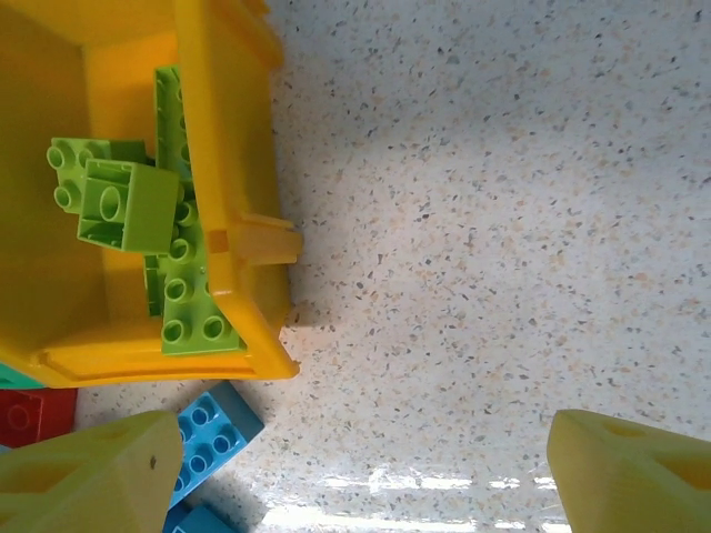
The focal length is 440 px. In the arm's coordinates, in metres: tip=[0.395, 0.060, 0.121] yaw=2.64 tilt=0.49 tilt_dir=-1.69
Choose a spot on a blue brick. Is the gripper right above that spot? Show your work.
Blue brick: pixel (218, 424)
Going straight down, the gripper lands at: (408, 344)
Gap right in the image ≈ -0.087 m
Gap up in the image ≈ -0.037 m
Image right, in the arm's axes = (cos(yaw), sin(yaw)) = (cos(2.64), sin(2.64)) = (-0.877, 0.481)
Image up, in the arm's axes = (-sin(yaw), cos(yaw)) = (-0.481, -0.877)
Move = gap right × image right + gap up × image up = -0.087 × (-0.877, 0.481) + (-0.037) × (-0.481, -0.877) = (0.094, -0.009) m
Target = tip + move = (0.395, 0.060) + (0.094, -0.009) = (0.489, 0.051) m
Length of the move = √(0.094² + (-0.009)²) = 0.094 m
Lined up (within 0.02 m)? 0.094 ≥ 0.02, so no
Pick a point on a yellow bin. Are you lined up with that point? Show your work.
Yellow bin: pixel (80, 60)
Going straight down, the gripper lands at: (408, 344)
Gap right in the image ≈ -0.158 m
Gap up in the image ≈ 0.138 m
Image right, in the arm's axes = (cos(yaw), sin(yaw)) = (cos(2.64), sin(2.64)) = (-0.877, 0.481)
Image up, in the arm's axes = (-sin(yaw), cos(yaw)) = (-0.481, -0.877)
Move = gap right × image right + gap up × image up = -0.158 × (-0.877, 0.481) + 0.138 × (-0.481, -0.877) = (0.072, -0.197) m
Target = tip + move = (0.395, 0.060) + (0.072, -0.197) = (0.467, -0.137) m
Length of the move = √(0.072² + (-0.197)²) = 0.210 m
Lined up (within 0.02 m)? 0.210 ≥ 0.02, so no
